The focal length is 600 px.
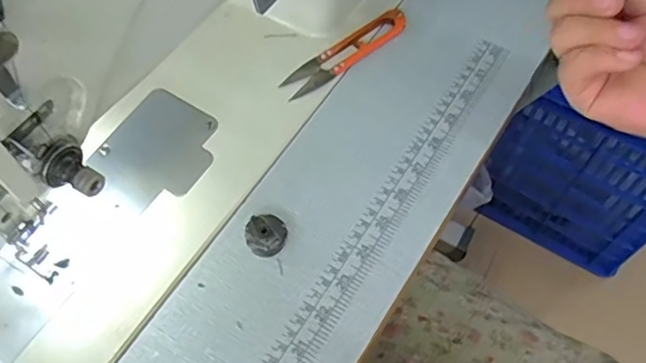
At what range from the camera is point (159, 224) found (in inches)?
16.17

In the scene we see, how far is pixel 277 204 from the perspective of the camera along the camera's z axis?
0.416 m

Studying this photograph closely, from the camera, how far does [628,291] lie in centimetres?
112.3

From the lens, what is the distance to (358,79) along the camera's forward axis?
1.536 ft

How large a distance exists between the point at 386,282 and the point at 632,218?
84.8 cm

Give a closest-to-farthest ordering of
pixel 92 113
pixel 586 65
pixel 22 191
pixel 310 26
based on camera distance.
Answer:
pixel 22 191, pixel 92 113, pixel 586 65, pixel 310 26

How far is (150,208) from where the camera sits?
1.366 ft

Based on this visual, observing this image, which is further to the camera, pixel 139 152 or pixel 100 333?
pixel 139 152

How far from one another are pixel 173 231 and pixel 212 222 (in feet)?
0.091

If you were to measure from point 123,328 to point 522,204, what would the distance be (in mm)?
945

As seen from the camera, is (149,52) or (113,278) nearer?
(149,52)

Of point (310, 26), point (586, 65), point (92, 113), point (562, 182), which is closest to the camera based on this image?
point (92, 113)

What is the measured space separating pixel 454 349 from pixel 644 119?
0.290 m

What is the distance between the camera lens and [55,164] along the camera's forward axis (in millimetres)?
284

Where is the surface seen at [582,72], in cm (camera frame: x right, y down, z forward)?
(14.3, -6.0, 33.6)

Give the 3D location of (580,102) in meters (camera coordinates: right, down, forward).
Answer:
(0.147, -0.045, 0.348)

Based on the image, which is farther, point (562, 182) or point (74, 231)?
point (562, 182)

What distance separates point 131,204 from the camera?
41.5 centimetres

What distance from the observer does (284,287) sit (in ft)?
1.275

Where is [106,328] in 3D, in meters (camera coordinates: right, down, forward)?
(-0.138, 0.094, 0.372)

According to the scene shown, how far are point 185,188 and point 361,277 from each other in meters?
0.141

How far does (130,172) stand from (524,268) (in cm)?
94.1

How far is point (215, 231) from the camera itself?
409 mm
